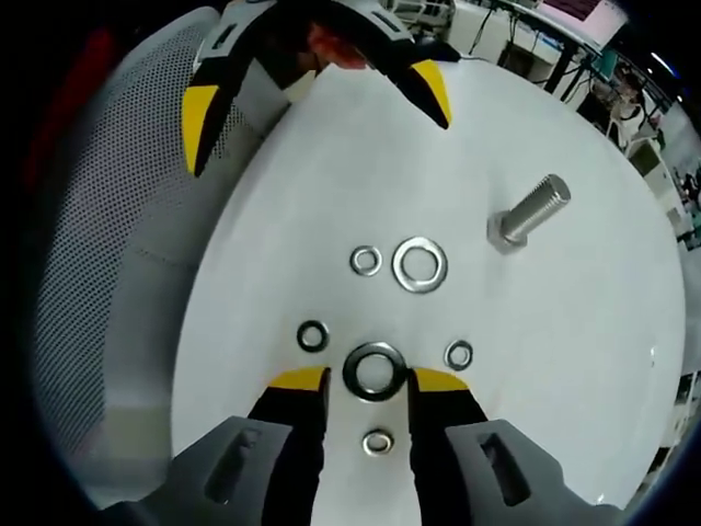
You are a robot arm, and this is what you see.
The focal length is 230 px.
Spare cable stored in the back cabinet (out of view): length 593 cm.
Query: Who's closer to the camera, the small washer at column 378, row 442 or the spot at column 438, row 227?
Result: the small washer at column 378, row 442
Query: Assess if the large washer at column 356, row 374 is at a larger distance from the camera than the table at column 330, row 164.
Result: no
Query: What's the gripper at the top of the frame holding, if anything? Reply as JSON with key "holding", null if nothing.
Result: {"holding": null}
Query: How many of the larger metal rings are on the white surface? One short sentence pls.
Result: There are two larger metal rings.
Query: What is the distance between the camera and the spot at column 240, row 105? Use millimeters.
Result: around 160 mm
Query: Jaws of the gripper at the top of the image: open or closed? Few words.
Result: Open, spread apart
Query: Estimate the camera's range to the spot at column 341, row 229. Use millimeters.
Result: around 149 mm
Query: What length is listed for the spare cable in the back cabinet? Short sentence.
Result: The spare cable is listed as 593 cm long.
